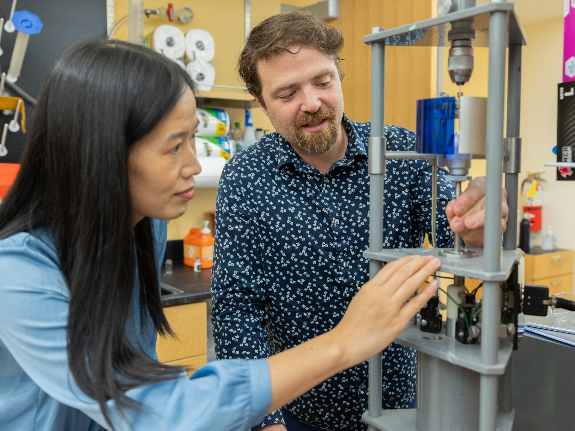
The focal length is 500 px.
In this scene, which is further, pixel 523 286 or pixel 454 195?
pixel 454 195

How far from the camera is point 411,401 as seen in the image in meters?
1.21

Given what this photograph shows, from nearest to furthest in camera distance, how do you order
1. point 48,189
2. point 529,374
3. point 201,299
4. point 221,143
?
point 48,189
point 529,374
point 201,299
point 221,143

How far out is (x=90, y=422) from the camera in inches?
35.1

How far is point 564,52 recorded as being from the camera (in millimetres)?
651

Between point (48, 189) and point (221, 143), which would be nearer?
point (48, 189)

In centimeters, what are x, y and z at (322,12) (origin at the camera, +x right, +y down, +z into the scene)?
(19, -110, 270)

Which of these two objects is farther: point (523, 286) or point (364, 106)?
point (364, 106)

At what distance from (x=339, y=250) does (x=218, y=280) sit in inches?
11.1

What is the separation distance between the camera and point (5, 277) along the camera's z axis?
2.22ft

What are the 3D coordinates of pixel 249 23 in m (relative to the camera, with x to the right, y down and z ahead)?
(-0.20, -1.01, 2.65)

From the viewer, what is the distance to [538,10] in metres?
3.61

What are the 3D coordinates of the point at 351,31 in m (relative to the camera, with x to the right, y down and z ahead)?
(0.33, -0.95, 2.60)

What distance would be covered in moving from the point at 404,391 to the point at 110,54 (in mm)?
947

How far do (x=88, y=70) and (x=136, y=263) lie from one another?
1.26 feet

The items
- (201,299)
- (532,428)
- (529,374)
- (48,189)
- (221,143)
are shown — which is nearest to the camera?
(48,189)

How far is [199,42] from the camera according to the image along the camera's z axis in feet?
7.57

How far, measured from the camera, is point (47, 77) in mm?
754

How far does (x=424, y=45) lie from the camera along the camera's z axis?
2.60 feet

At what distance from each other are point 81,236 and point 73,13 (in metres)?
1.86

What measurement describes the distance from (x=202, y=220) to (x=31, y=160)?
1868 mm

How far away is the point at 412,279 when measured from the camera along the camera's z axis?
26.4 inches

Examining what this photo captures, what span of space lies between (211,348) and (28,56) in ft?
4.76
